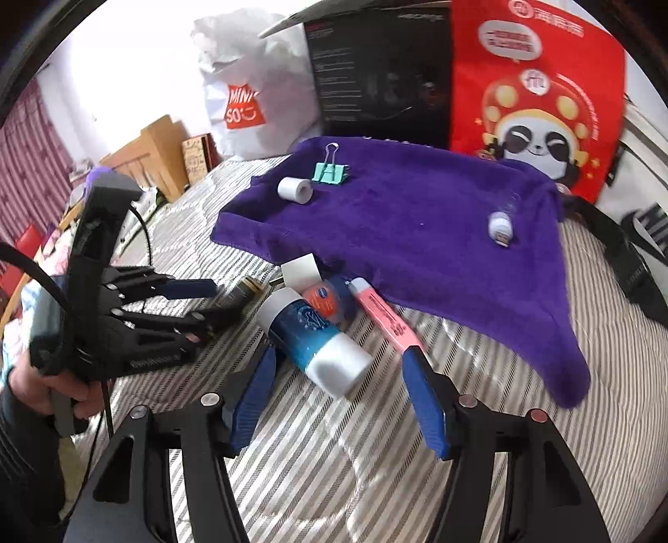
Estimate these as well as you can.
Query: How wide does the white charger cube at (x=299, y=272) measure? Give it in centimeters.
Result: 2.8 cm.
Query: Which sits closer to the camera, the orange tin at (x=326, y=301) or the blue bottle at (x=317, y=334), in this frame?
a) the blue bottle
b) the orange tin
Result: a)
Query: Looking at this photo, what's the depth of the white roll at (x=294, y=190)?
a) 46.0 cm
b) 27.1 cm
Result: b)
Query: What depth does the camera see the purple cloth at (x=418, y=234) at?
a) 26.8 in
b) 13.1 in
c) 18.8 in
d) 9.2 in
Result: d)
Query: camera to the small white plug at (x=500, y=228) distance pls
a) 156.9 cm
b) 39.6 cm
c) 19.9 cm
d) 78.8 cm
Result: c)
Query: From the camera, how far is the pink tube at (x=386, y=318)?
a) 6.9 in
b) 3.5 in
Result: a)
